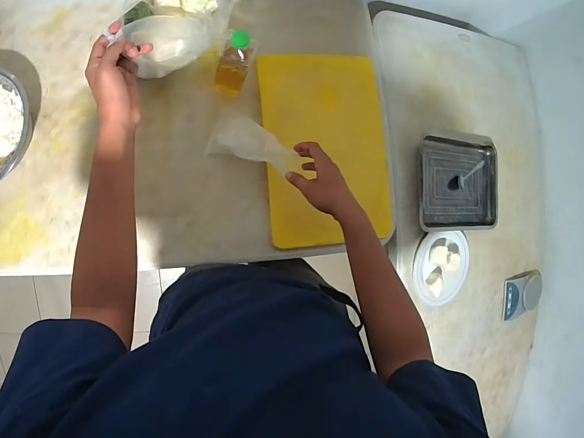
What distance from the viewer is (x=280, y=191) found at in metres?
0.773

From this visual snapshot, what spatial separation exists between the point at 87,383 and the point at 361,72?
84.7 cm

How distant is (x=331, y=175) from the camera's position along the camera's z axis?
586 millimetres

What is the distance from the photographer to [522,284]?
103.0 centimetres

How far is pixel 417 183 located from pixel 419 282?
0.834 feet

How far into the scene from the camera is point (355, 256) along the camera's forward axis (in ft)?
1.786

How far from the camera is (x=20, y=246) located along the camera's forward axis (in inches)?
24.67

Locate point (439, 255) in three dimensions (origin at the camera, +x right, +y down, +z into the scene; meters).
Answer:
(0.406, 0.096, 0.899)

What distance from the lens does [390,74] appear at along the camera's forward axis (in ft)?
2.789

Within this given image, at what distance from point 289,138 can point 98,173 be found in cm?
47.1

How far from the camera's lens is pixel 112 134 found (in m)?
0.394

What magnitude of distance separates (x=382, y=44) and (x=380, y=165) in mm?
334

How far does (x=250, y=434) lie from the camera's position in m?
0.200

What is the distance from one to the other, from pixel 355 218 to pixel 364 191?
0.910 ft

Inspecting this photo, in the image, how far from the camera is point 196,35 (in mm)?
566

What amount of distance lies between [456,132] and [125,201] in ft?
2.936

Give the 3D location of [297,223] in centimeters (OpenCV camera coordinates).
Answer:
(1.2, 1.0, 79.7)

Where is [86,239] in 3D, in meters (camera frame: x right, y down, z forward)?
(-0.255, 0.027, 0.388)
